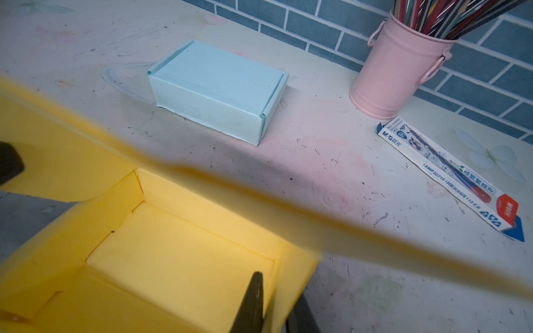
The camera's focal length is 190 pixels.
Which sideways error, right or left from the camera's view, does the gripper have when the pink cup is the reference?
left
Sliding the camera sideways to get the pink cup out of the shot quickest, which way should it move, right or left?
left
